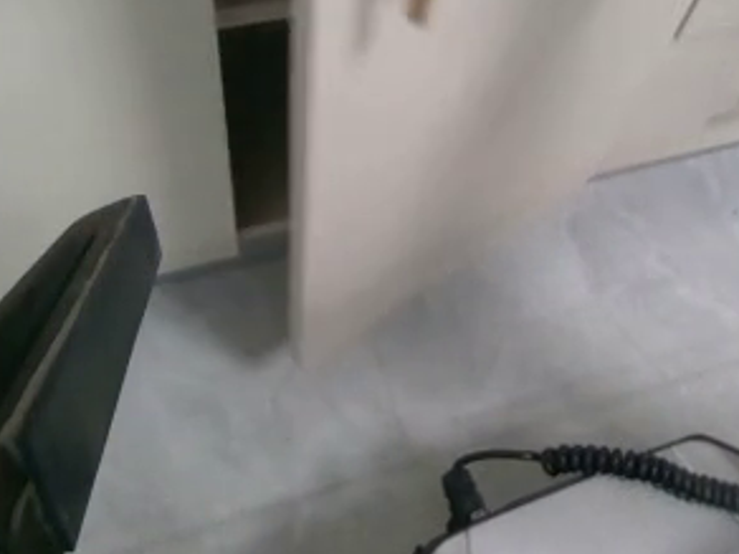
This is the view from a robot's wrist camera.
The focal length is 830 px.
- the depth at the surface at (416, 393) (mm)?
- 896 millimeters
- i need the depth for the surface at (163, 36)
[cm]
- 53.7 centimeters
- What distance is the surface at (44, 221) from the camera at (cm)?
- 67.3 centimeters
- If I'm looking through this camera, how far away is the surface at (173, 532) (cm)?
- 81.2 centimeters
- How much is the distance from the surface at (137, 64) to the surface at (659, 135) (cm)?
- 58.0 centimeters
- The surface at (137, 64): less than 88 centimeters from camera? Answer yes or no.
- yes
